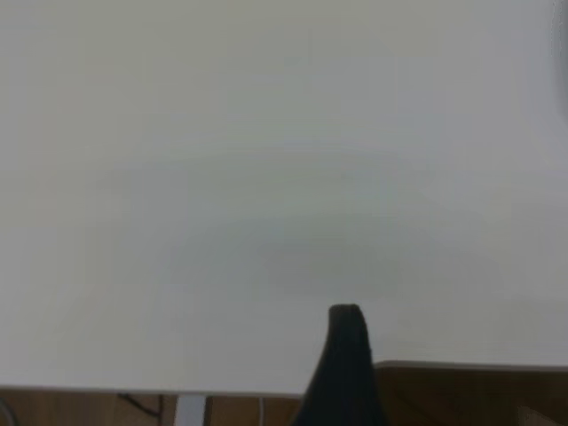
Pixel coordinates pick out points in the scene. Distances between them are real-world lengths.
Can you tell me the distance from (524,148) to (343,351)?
1.140 ft

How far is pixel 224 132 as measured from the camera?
0.42 metres

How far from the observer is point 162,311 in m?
0.37

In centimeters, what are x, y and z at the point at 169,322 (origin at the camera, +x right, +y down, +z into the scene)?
(-8.1, 7.0, 36.7)

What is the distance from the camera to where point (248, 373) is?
0.35 meters

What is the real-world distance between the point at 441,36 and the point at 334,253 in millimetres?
198

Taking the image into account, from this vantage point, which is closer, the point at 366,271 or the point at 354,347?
the point at 354,347

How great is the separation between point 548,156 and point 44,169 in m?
0.37

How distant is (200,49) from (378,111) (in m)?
0.16

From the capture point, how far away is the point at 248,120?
427 mm

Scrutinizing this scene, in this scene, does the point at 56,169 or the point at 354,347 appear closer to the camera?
the point at 354,347

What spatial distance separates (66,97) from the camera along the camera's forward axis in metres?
0.44

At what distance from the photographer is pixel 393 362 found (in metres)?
0.35

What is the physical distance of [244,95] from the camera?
0.43m

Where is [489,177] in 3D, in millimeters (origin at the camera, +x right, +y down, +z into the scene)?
(145, -30, 399)

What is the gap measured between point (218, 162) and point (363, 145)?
0.11 meters

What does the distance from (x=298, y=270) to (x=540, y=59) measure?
0.814 feet

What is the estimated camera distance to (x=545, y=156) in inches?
15.62

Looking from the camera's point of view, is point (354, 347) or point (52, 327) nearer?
point (354, 347)

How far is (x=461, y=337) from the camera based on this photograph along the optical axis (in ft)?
1.15

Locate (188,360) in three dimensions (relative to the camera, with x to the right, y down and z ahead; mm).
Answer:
(-66, 92, 355)
